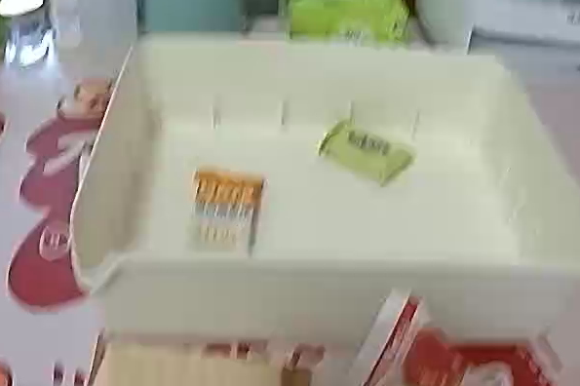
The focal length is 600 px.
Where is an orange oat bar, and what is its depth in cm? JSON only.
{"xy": [226, 210], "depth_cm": 41.7}
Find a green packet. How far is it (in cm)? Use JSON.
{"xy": [366, 153], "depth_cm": 47.4}
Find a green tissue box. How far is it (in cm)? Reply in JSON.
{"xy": [341, 0], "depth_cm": 57.5}
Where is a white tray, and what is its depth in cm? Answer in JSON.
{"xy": [336, 268], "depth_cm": 30.3}
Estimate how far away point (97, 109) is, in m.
0.53
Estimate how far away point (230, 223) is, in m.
0.41
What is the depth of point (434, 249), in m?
0.43
